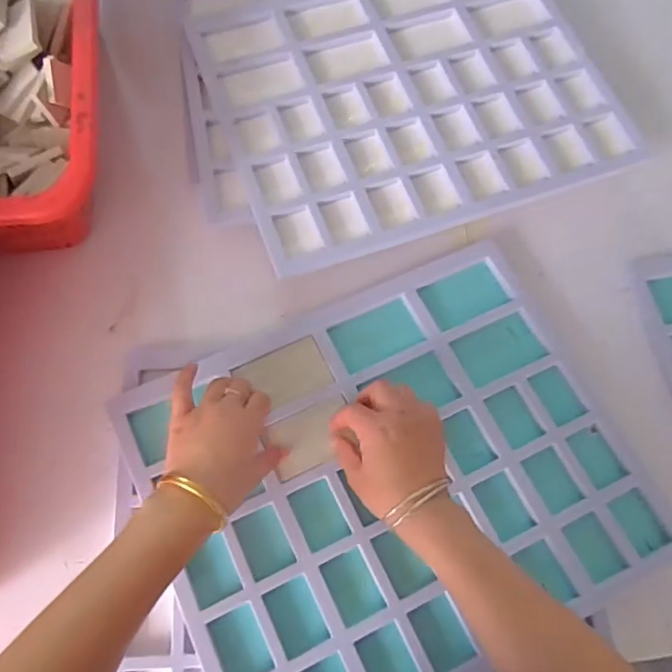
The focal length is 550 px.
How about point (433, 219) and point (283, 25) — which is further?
point (283, 25)

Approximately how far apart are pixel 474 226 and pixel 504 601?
39.4cm

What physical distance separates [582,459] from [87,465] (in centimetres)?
47.5

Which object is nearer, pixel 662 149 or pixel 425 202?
pixel 425 202

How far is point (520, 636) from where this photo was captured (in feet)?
1.173

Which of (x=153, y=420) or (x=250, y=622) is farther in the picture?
(x=153, y=420)

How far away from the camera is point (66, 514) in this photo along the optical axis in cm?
50.9

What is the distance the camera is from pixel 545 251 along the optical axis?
609 mm

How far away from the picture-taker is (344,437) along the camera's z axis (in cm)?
48.4

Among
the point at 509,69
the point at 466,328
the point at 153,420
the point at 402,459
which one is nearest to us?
the point at 402,459

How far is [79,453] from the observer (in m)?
0.526

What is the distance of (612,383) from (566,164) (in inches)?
9.50

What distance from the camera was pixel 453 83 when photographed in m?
0.628

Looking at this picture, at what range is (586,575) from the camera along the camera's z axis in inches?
18.68

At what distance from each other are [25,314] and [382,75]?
0.465m

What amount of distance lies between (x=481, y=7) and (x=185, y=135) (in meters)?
0.380

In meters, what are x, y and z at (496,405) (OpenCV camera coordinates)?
(0.152, 0.067, 0.530)

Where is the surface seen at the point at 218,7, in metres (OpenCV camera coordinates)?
(-0.139, -0.385, 0.649)

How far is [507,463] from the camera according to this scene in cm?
50.9

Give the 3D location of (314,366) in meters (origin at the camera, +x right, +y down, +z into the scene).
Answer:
(-0.022, 0.030, 0.532)

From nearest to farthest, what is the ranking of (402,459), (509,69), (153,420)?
(402,459)
(153,420)
(509,69)

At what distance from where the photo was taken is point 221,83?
612 mm

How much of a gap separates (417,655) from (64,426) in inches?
15.25
